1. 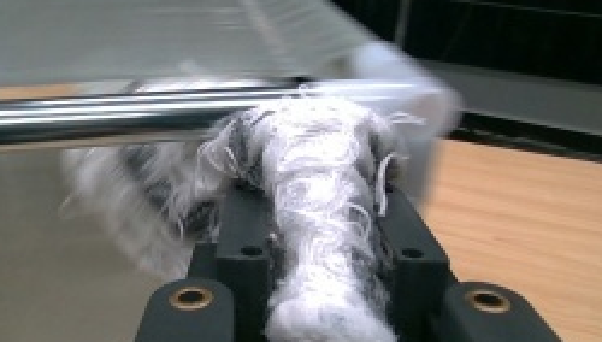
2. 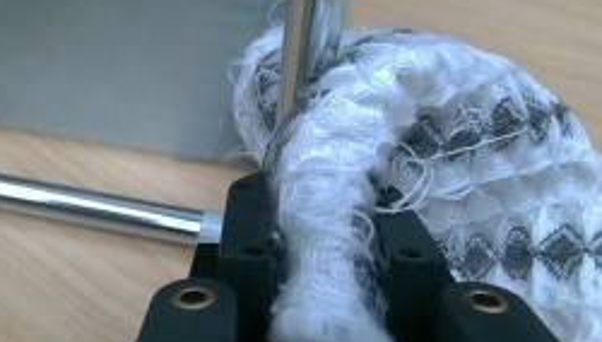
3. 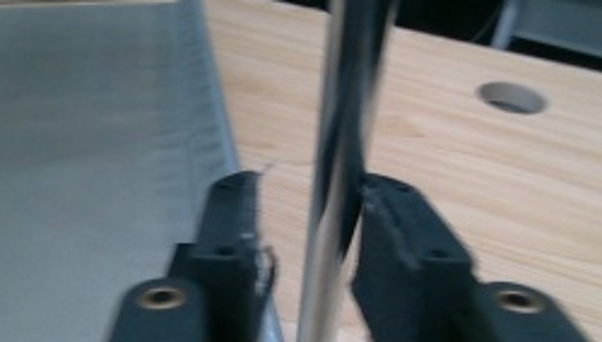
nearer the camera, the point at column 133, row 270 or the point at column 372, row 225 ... point at column 372, row 225
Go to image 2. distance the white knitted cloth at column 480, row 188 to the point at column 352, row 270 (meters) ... 0.041
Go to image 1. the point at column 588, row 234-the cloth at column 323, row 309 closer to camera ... cloth at column 323, row 309
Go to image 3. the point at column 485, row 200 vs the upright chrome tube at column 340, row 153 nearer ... upright chrome tube at column 340, row 153
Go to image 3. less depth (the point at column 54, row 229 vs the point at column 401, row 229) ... point at column 401, row 229
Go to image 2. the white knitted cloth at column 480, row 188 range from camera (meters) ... 0.108
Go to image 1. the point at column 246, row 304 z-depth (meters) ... 0.078
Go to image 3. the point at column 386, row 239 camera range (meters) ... 0.085
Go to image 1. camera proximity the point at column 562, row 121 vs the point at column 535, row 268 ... point at column 535, row 268
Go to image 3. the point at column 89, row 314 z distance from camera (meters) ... 0.215
